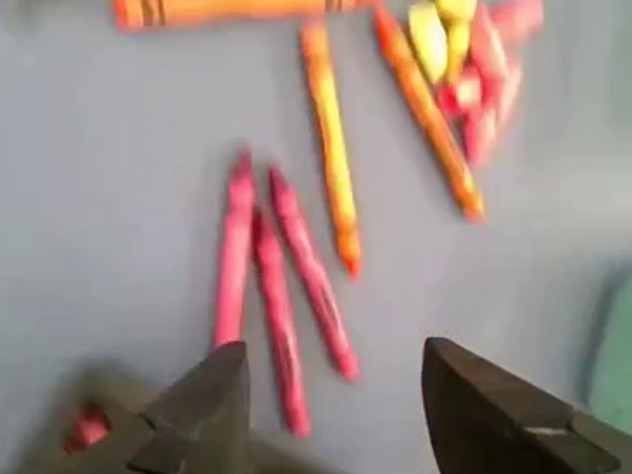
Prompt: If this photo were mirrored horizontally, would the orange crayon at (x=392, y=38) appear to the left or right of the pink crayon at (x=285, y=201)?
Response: Left

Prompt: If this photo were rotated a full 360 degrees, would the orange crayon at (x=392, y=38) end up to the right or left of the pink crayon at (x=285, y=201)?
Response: Right

